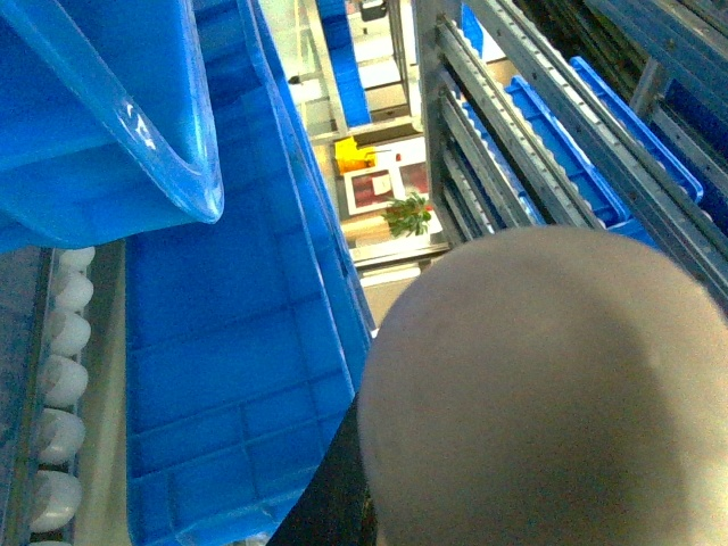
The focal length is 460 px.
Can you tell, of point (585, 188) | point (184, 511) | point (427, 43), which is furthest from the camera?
point (427, 43)

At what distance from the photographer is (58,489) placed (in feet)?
0.970

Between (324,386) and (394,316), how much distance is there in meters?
0.236

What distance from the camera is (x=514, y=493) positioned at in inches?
2.49

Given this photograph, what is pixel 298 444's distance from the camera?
0.964ft

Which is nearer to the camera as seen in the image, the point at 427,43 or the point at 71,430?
the point at 71,430

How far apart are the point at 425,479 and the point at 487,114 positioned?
90.5 centimetres

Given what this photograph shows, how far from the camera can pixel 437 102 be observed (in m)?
1.178

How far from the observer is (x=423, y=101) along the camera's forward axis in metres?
1.174

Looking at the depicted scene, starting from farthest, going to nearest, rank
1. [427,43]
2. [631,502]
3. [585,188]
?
1. [427,43]
2. [585,188]
3. [631,502]

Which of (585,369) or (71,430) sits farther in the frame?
(71,430)

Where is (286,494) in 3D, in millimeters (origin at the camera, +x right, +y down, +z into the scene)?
(-54, 132, 283)

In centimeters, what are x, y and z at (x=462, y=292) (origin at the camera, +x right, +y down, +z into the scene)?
(1.5, 0.2, 7.7)

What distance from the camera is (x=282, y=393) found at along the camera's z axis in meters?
0.310

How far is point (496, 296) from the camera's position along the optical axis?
74mm

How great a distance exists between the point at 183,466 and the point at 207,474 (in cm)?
1.6

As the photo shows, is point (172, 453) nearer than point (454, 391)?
No

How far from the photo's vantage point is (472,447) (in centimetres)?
6.7

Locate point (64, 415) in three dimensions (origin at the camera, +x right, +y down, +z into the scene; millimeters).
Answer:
(-210, 91, 309)

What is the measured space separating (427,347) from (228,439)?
0.262 metres

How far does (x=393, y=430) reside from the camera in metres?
0.075

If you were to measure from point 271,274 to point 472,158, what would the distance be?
81.0cm

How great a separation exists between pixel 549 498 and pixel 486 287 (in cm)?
3.2
